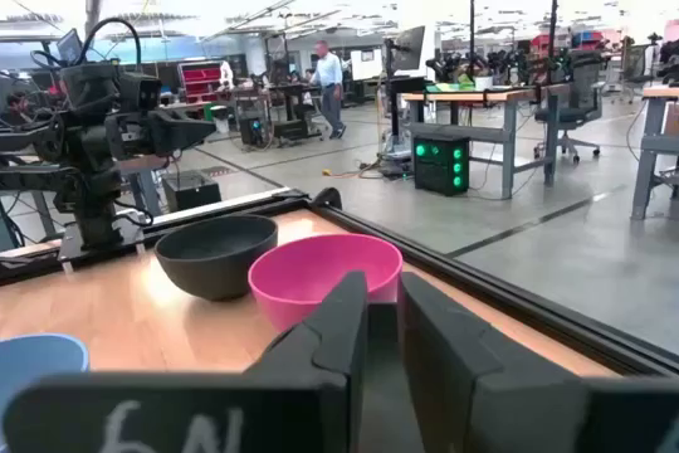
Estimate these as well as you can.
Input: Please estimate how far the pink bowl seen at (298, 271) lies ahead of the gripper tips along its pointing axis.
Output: That'd be 31.1 cm.
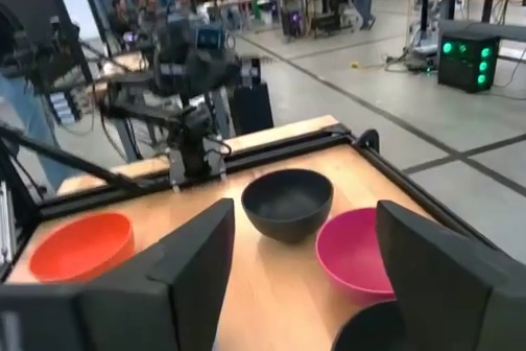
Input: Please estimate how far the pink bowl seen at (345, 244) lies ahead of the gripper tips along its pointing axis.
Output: That'd be 31.3 cm.
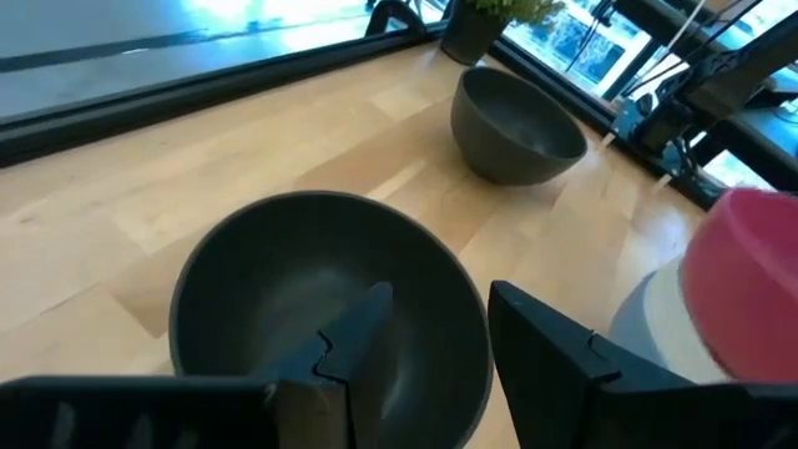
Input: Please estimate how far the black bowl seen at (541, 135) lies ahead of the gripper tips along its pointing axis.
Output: That'd be 39.3 cm.
